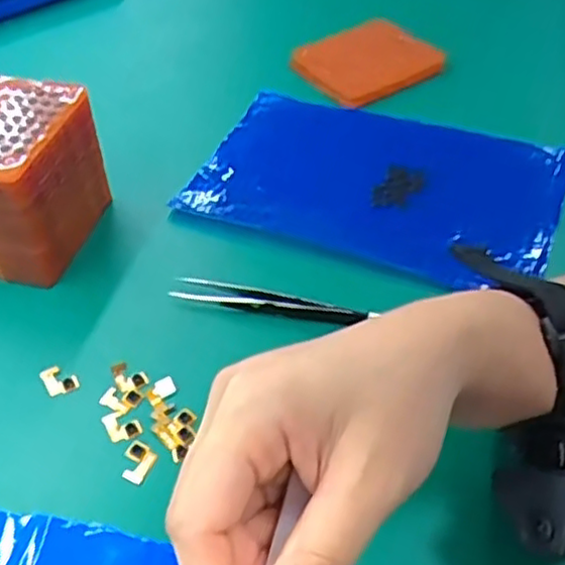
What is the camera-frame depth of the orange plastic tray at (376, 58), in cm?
53.8
